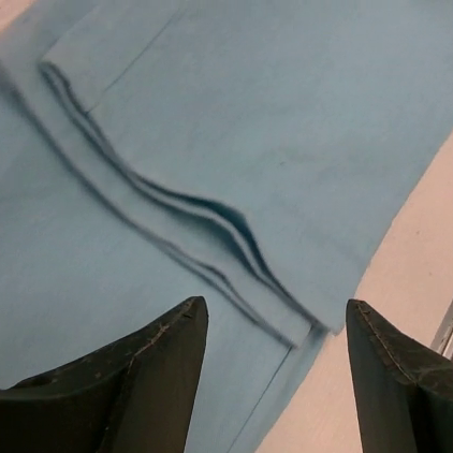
[request] How far from the tips of my gripper is the blue cloth at pixel (246, 142)? Tell me briefly.
[reply] Roughly 15.8 centimetres.
